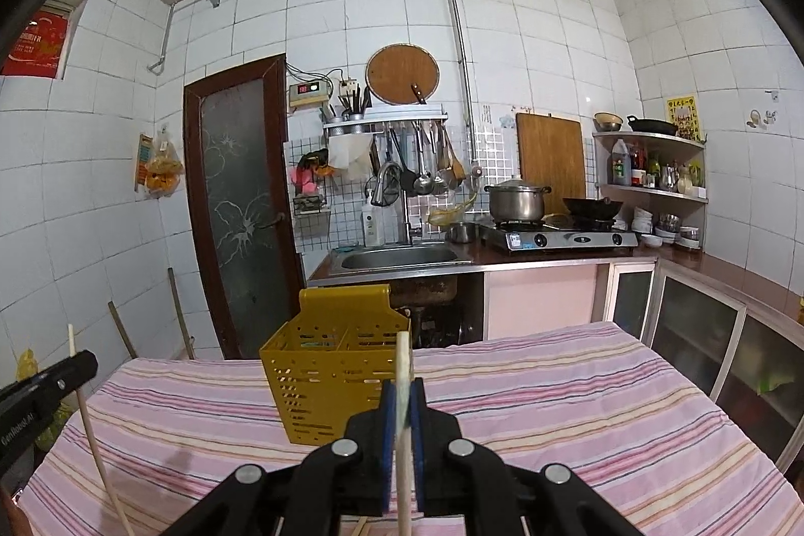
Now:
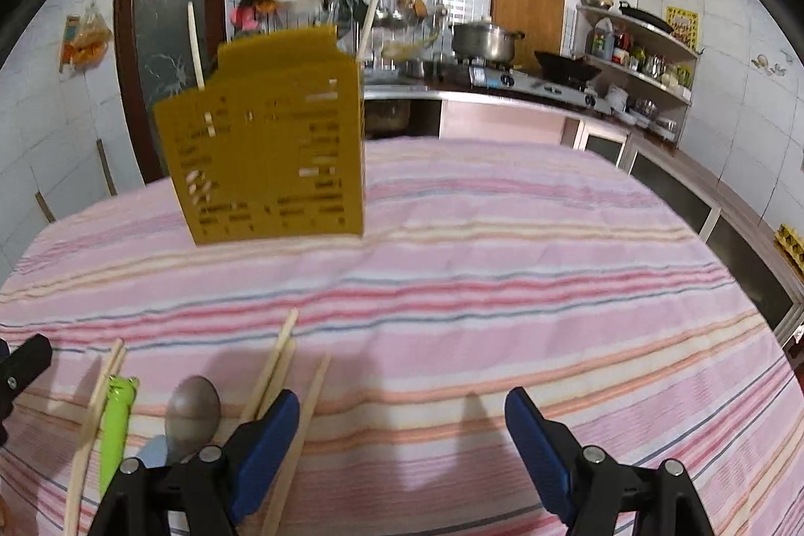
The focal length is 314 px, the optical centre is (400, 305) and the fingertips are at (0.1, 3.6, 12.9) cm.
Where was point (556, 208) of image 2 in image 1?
[562, 409]
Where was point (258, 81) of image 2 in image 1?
[338, 356]
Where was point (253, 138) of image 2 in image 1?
[336, 390]
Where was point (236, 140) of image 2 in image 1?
[323, 388]
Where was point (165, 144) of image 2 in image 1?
[268, 372]
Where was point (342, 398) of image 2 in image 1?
out of view
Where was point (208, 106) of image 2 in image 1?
[302, 364]
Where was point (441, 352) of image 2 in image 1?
[458, 533]
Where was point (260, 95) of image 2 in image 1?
[340, 364]
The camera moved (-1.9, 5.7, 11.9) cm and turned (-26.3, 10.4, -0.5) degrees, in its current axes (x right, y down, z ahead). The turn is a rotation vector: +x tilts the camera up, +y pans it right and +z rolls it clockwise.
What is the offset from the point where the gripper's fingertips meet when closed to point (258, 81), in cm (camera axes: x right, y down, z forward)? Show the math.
Same point in image 1: (338, 356)
Lens distortion: too large to triangulate
Estimated depth: about 14.2 cm
Right of the camera: about -8.8 cm
Down from the camera: about -13.9 cm
From the fingertips = (right, down, depth) - fingertips = (-8.8, -13.9, 14.2) - (0.1, 3.6, 12.9) = (-8.9, -17.5, 1.3) cm
Between the fingers? no
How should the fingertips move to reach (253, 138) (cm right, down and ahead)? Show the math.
Same point in image 1: (336, 390)
Lens distortion: too large to triangulate
Estimated depth: about 17.0 cm
Right of the camera: about -9.8 cm
Down from the camera: about -11.1 cm
From the fingertips = (right, down, depth) - fingertips = (-9.8, -11.1, 17.0) - (0.1, 3.6, 12.9) = (-9.9, -14.7, 4.1) cm
Between the fingers? no
